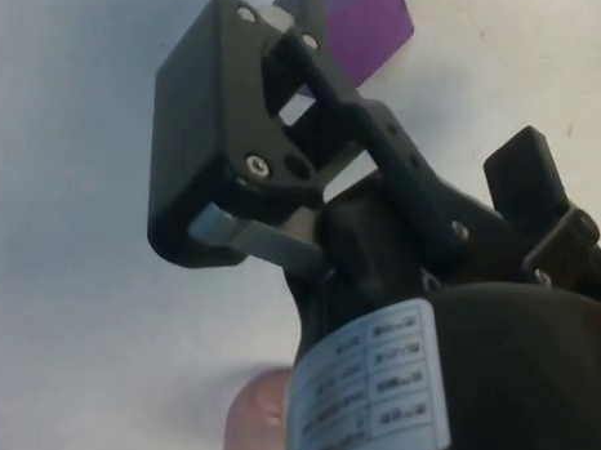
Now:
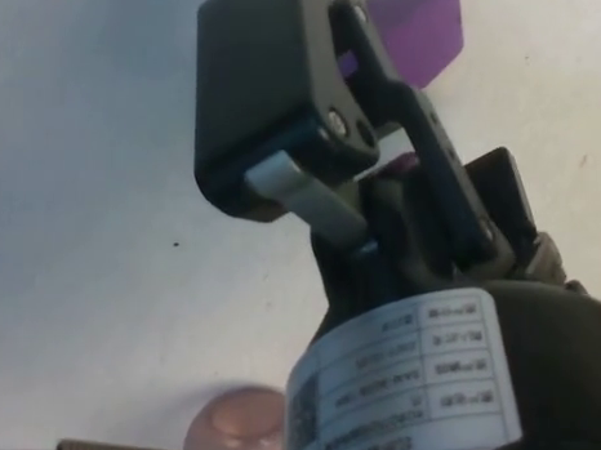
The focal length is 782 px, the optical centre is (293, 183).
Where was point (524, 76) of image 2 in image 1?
[483, 51]
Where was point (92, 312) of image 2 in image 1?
[123, 301]
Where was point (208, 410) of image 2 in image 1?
[247, 390]
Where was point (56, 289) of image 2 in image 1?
[87, 281]
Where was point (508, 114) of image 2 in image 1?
[476, 89]
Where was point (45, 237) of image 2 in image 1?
[68, 236]
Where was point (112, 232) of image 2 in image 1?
[125, 228]
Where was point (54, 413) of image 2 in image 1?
[111, 394]
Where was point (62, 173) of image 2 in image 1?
[69, 177]
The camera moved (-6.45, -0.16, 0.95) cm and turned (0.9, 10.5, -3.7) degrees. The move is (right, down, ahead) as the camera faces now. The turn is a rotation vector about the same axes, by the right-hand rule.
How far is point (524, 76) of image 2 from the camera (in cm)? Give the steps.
Same point in image 1: (483, 51)
Lens distortion: small
With the camera's turn undone = (483, 51) rotated by (-0.9, -10.5, 3.7) degrees = (343, 75)
Parallax in x = 343 - 524 = -181 px
Pixels from centre = 343 - 293 = 50 px
Depth = (focal length * move right - pixels from centre * move ahead) / parallax = (782 * (-6.45) - 50 * 0.95) / (-181) = (-5043.9 - 47.5) / (-181) = -5091.4 / (-181) = 28.1 cm
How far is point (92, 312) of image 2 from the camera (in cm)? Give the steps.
Same point in image 1: (123, 301)
Lens distortion: small
With the camera's turn undone = (123, 301) rotated by (-0.9, -10.5, 3.7) degrees = (-44, 304)
Parallax in x = -44 - 92 = -136 px
Pixels from centre = -44 - 293 = -337 px
Depth = (focal length * move right - pixels from centre * move ahead) / parallax = (782 * (-6.45) - (-337) * 0.95) / (-136) = (-5043.9 - (-320.15)) / (-136) = -4723.75 / (-136) = 34.7 cm
